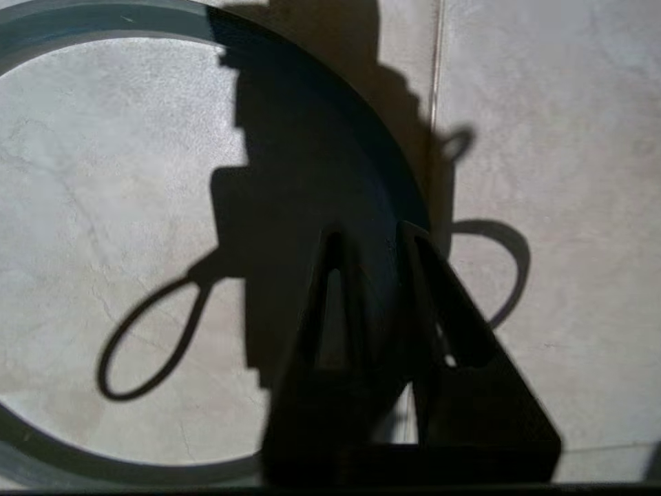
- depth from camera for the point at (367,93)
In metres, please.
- 0.195 m from the camera.
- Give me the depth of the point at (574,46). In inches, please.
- Looks like 7.9 in.
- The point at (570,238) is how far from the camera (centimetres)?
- The depth is 23.7 cm.
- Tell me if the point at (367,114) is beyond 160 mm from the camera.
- yes
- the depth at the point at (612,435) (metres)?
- Estimated at 0.298 m.
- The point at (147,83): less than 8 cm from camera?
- no
